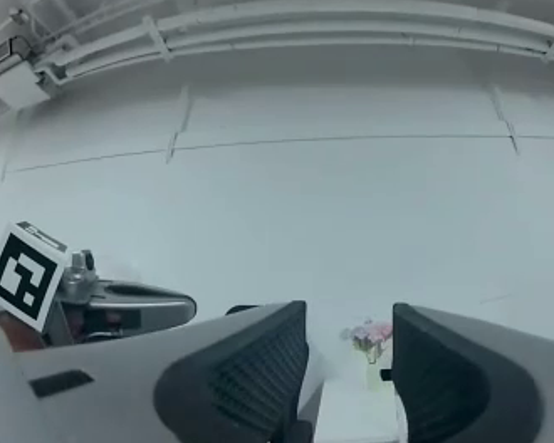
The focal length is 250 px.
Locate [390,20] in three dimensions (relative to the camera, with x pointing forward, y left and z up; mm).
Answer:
(1134, -619, 1211)

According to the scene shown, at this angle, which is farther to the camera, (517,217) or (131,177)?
(131,177)

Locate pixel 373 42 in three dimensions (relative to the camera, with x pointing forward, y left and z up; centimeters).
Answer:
(127.4, -55.5, 112.8)

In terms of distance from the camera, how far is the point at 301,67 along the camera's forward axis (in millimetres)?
1681

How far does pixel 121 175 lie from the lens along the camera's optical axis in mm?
1765

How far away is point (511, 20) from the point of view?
2.706ft

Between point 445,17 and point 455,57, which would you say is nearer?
point 445,17

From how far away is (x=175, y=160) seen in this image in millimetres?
1684

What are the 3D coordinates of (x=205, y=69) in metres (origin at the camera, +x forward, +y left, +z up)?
(1.864, 0.627, 1.183)

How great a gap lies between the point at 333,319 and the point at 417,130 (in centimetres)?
125.6

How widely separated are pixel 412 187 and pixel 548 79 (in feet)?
6.22

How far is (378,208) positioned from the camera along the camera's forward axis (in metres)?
1.32

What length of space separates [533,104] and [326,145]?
1.76 m

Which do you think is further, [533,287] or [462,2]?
[462,2]

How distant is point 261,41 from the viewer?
4.712 feet

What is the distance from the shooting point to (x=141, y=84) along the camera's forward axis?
1980 millimetres

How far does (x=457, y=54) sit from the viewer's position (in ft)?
4.76

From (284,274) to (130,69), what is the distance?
7.583 ft

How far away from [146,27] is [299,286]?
1813 millimetres

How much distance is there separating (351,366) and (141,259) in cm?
134.1

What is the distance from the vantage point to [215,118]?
5.594 feet
